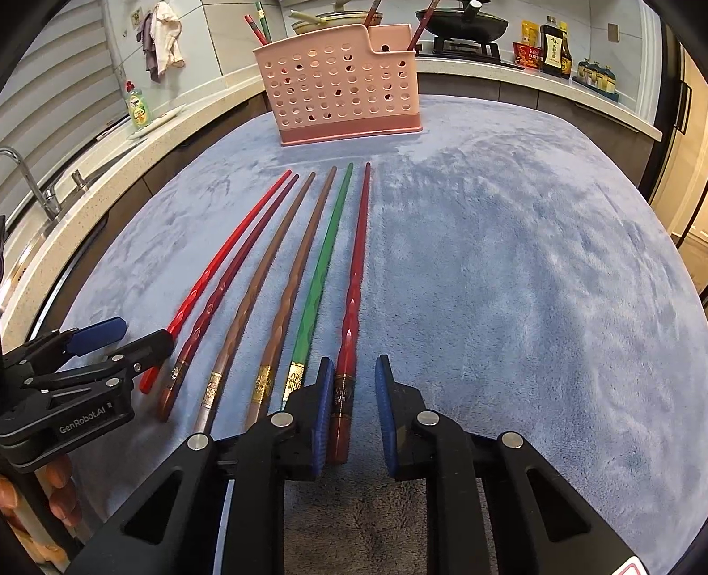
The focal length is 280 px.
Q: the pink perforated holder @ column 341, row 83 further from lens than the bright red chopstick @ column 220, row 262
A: yes
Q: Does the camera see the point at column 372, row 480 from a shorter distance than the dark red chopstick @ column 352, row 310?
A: yes
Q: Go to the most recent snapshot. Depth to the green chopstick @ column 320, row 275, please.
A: 164 mm
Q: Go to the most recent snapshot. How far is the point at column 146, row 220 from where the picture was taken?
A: 286 mm
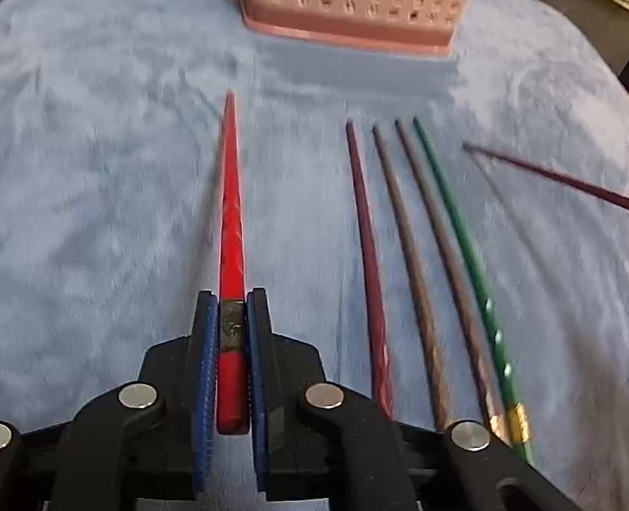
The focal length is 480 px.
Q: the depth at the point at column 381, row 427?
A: 78 mm
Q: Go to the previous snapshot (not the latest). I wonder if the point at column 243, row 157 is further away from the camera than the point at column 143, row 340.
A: yes
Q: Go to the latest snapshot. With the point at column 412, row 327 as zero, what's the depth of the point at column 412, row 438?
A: -149 mm
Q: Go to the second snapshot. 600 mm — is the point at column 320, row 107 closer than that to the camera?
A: yes
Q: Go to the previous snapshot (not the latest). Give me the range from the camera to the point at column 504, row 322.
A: 126 mm
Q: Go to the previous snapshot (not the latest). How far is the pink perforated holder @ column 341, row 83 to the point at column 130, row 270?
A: 305 mm
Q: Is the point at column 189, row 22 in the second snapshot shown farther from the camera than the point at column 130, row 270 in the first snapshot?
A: yes
